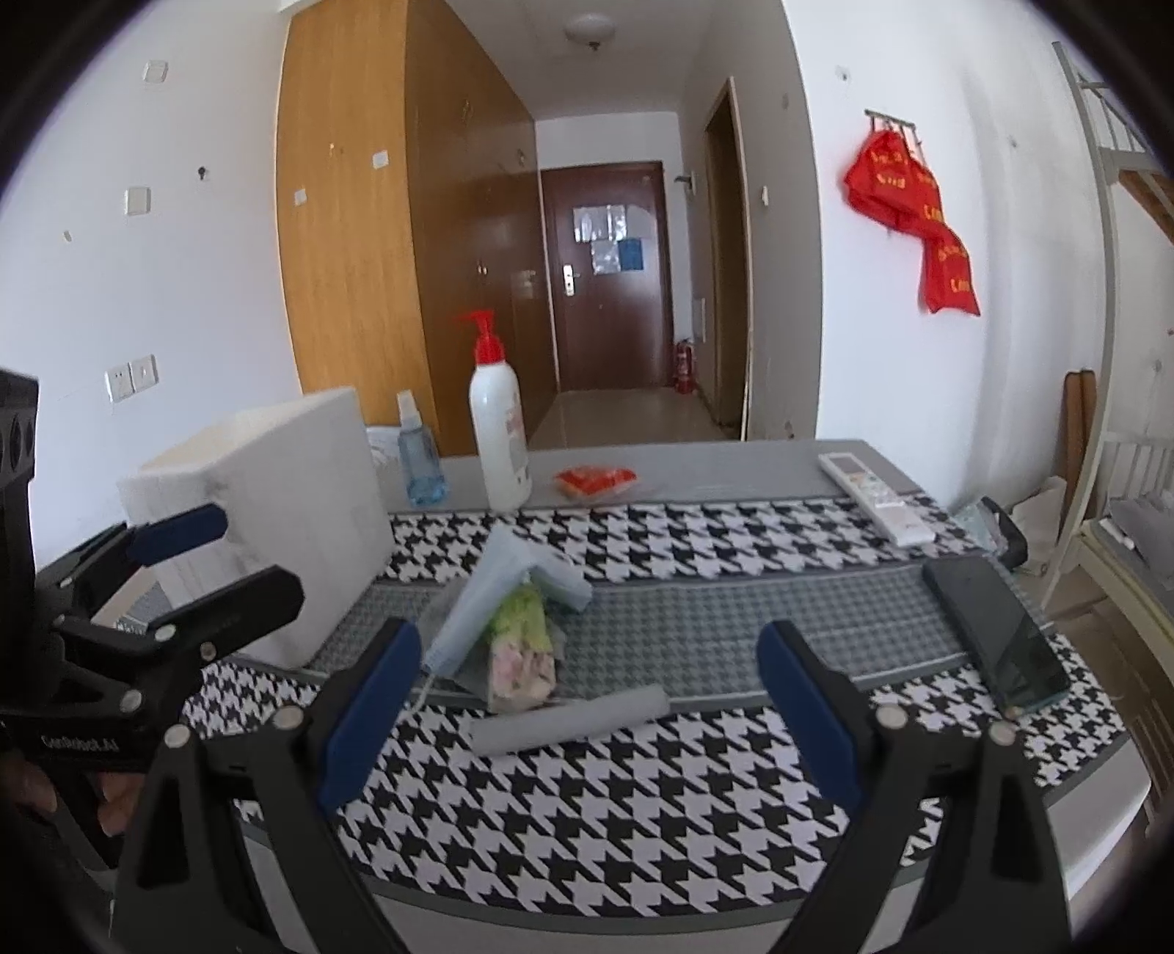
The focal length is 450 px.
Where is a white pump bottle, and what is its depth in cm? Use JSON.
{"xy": [500, 434], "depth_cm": 40.9}
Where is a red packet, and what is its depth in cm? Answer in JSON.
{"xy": [595, 481], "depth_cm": 44.1}
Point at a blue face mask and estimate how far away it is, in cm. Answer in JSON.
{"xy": [489, 595], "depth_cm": 23.5}
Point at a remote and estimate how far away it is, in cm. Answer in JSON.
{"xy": [877, 496], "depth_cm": 37.1}
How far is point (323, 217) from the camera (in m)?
1.142
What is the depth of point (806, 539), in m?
0.358
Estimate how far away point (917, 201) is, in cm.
78.7
